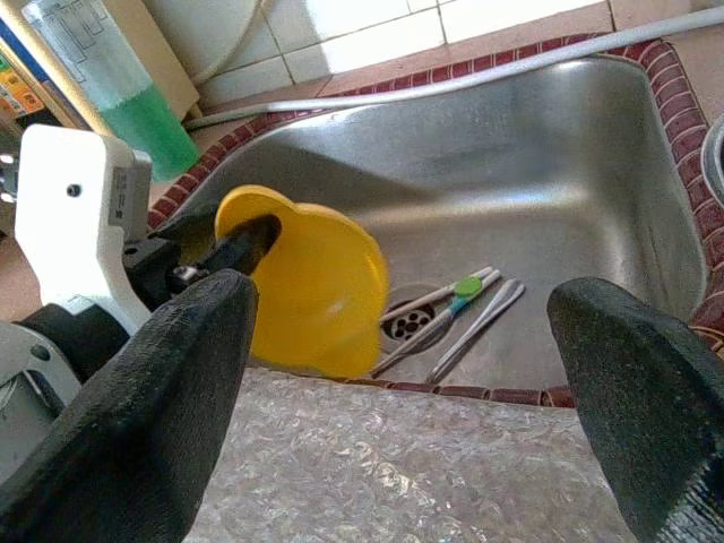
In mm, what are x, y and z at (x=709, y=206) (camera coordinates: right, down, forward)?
(156, -28, 201)

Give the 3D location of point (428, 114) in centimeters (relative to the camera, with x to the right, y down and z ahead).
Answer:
(6.2, -14.4, 42.3)

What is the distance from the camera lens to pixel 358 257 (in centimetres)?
27.4

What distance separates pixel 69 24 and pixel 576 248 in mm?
464

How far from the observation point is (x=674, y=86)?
26.8 centimetres

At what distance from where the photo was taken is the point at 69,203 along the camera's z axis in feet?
0.553

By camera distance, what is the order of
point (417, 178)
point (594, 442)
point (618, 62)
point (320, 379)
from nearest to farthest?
point (594, 442) < point (320, 379) < point (618, 62) < point (417, 178)

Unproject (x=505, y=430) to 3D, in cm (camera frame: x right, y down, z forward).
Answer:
(4.5, 5.1, 14.3)

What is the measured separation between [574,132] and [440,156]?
4.83 inches

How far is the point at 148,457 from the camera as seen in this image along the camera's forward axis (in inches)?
2.30

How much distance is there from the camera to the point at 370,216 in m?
0.518

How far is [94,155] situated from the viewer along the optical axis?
165 mm

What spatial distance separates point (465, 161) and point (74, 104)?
14.96 inches

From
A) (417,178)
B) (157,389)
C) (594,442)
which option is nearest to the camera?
(157,389)

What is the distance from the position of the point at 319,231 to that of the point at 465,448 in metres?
0.154

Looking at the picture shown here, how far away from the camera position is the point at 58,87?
42.4 centimetres

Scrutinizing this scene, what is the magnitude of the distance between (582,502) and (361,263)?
0.177 meters

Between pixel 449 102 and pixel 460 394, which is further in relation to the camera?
pixel 449 102

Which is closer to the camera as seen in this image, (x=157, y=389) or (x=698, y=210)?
(x=157, y=389)

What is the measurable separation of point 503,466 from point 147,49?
0.537 metres

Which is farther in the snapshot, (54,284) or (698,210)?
(698,210)

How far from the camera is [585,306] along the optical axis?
84mm

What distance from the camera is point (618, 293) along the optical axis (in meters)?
0.084
